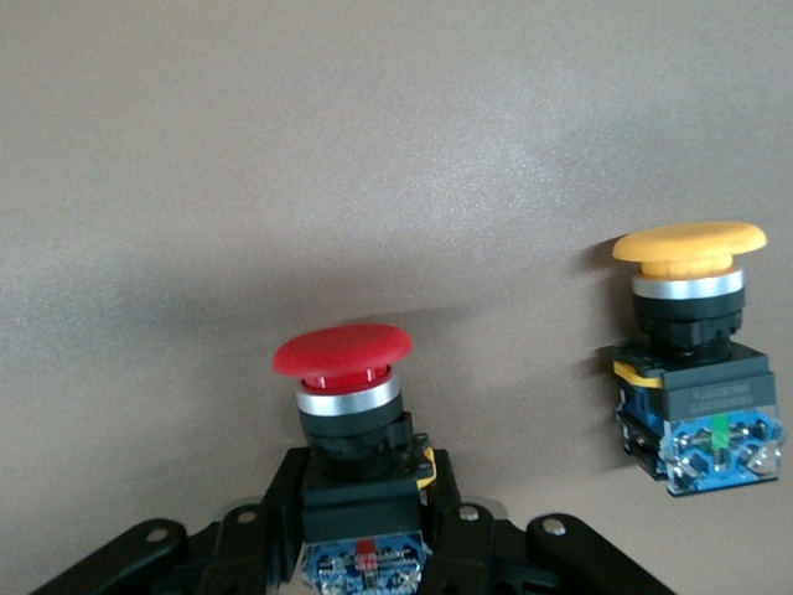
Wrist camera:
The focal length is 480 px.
The red-capped button at pixel (x=337, y=358) — how long is it (millimetres)? Number only. -> 39
How far away does the red-capped button at pixel (x=337, y=358) sit from the point where this was shot (millimetres)? Number only. -> 128
